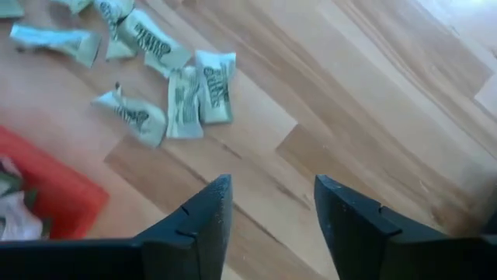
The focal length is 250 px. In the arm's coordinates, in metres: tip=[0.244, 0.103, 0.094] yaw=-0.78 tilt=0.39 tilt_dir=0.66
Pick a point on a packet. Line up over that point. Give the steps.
Packet: pixel (76, 43)
Spot straight below the gripper: (258, 166)
Offset right in the image ~ -0.146 m
Offset up in the image ~ 0.098 m
Image right, in the arm's axes = (cos(yaw), sin(yaw)) = (cos(-0.78), sin(-0.78)) = (0.711, -0.703)
Image up, in the arm's axes = (-sin(yaw), cos(yaw)) = (0.703, 0.711)
Move = offset right * image right + offset up * image up = -0.146 * (0.711, -0.703) + 0.098 * (0.703, 0.711) = (-0.035, 0.172) m
New position = tip + move = (0.244, 0.103) + (-0.035, 0.172) = (0.209, 0.275) m
Distance to move = sqrt((-0.035)**2 + 0.172**2) = 0.176 m
Already lined up (within 0.02 m)? 0.176 >= 0.02, so no
